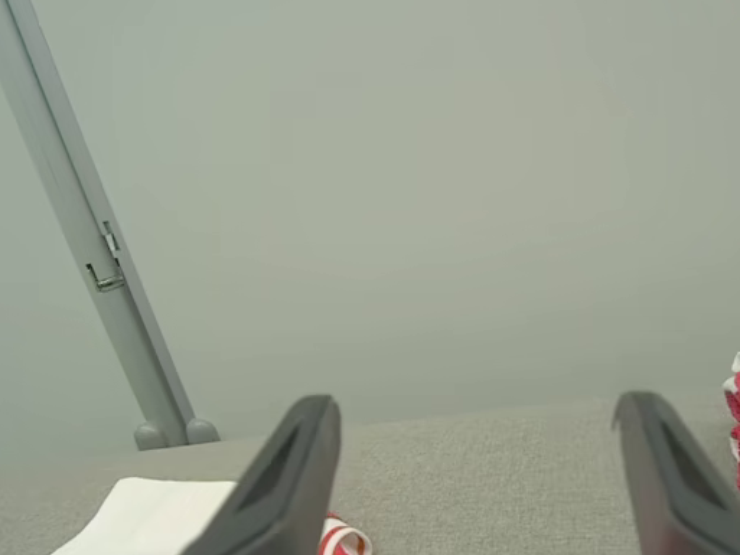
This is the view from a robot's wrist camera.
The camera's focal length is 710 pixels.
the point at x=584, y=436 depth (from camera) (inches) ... 16
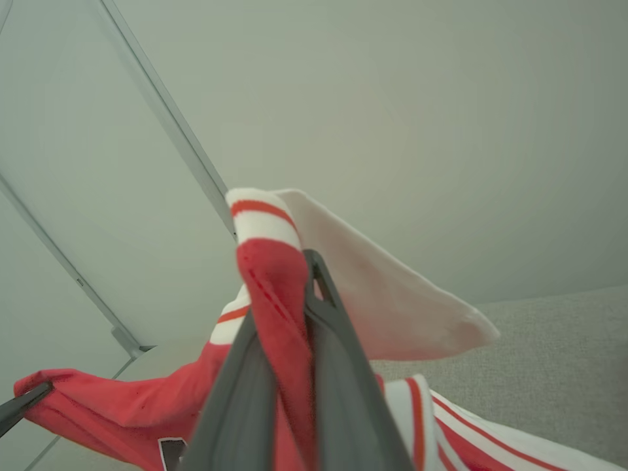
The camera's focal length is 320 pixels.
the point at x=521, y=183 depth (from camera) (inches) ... 20
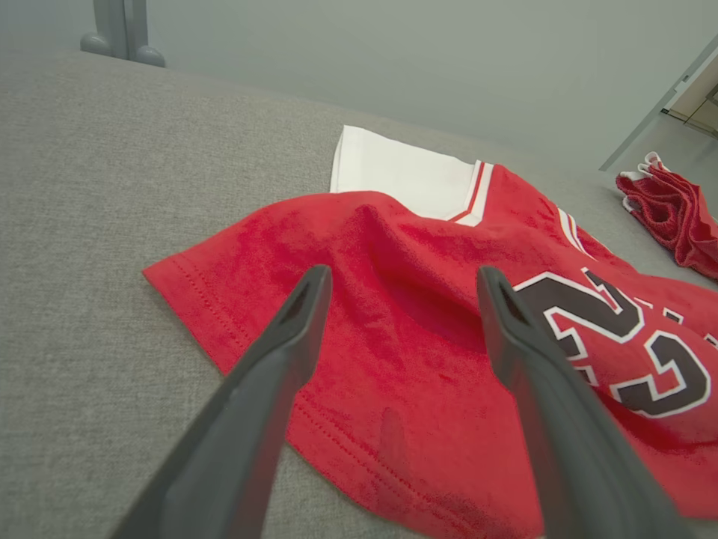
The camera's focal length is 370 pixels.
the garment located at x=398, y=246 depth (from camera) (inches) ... 7
